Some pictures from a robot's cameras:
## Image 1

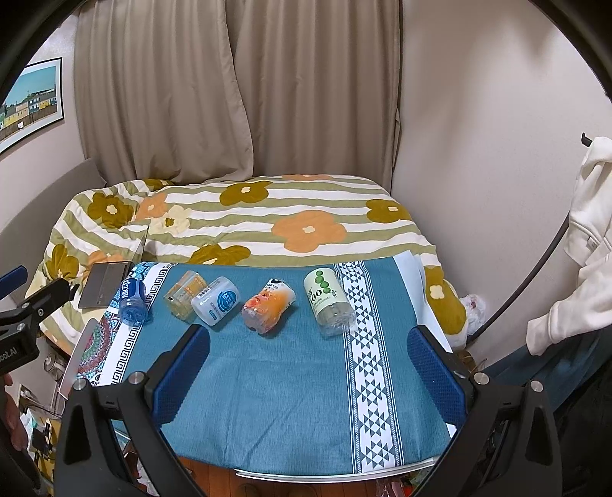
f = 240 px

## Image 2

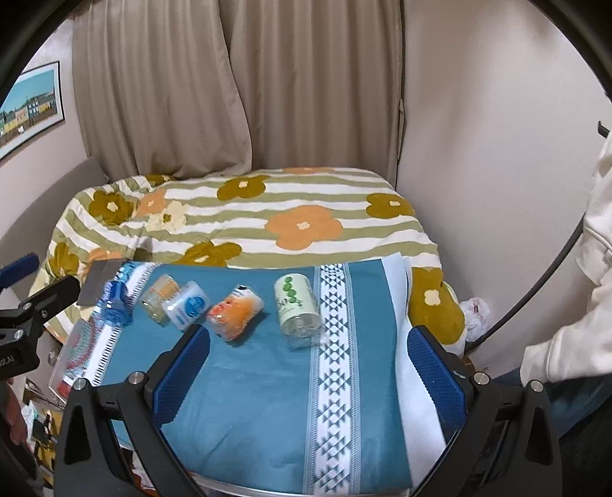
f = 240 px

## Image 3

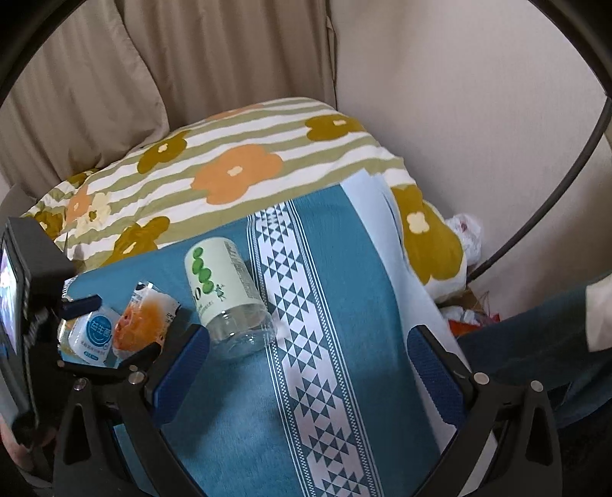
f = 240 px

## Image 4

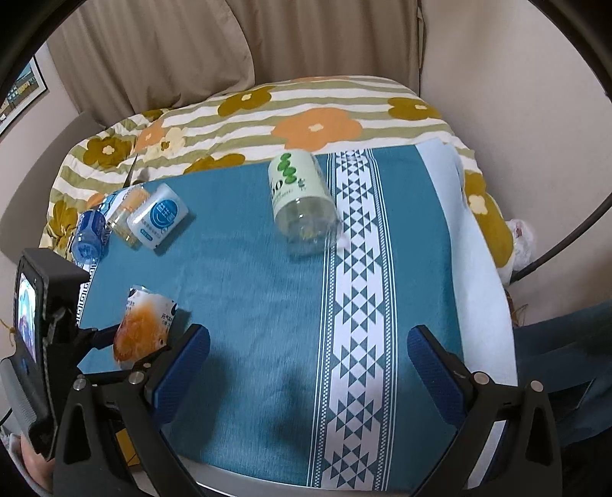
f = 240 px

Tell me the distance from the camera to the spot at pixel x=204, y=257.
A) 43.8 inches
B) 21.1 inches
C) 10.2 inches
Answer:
C)
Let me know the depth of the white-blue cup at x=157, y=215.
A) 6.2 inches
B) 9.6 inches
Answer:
B)
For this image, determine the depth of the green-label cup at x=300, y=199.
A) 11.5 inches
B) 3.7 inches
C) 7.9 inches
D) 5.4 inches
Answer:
C)
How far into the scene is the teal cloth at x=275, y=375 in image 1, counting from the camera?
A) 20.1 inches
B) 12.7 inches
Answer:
B)
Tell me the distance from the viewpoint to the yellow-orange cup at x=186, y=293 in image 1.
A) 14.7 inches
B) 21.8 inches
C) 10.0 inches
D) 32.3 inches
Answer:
A)
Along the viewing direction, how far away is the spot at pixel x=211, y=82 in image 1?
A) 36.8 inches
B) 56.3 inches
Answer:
A)
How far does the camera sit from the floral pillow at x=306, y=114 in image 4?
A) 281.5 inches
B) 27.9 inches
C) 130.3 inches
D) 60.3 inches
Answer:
B)
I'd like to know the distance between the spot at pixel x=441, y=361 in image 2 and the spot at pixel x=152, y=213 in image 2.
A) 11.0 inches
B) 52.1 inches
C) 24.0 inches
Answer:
B)
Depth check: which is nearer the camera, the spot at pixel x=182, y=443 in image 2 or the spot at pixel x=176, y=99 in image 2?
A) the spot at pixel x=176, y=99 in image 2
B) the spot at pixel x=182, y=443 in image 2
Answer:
B)
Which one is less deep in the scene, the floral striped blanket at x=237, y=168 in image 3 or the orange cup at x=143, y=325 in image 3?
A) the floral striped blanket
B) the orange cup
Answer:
B)
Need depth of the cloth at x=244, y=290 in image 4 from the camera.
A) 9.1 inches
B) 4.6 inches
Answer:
A)
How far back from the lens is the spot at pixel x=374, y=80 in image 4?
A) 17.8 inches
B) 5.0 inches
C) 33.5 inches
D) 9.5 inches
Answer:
C)
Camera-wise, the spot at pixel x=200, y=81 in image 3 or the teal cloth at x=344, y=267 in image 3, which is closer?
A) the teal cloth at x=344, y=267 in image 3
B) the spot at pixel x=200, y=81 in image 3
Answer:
A)
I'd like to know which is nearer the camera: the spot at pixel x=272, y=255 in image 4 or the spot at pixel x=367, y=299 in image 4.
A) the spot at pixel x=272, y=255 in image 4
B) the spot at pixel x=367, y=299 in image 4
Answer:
B)
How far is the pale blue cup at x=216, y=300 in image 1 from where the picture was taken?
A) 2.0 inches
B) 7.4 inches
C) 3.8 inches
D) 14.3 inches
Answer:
D)
